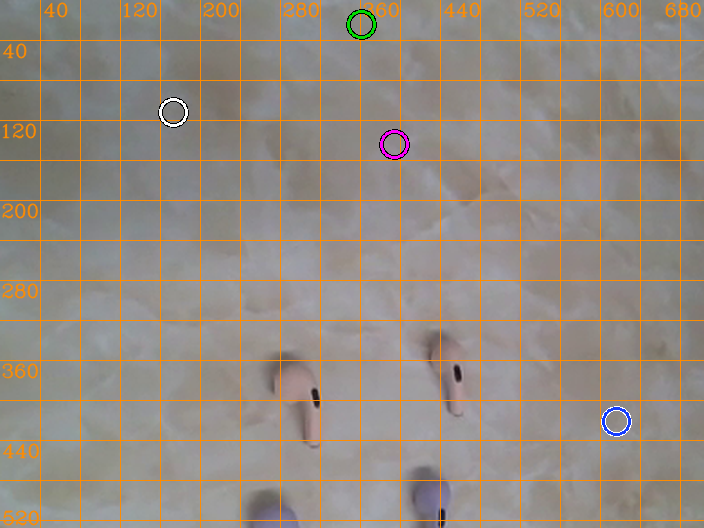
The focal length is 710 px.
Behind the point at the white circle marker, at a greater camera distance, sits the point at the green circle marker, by six centimetres.
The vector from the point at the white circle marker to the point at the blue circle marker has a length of twenty-six centimetres.
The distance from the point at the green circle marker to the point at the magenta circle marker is six centimetres.
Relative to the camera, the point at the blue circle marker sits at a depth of thirty-five centimetres.
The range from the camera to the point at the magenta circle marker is thirty-four centimetres.
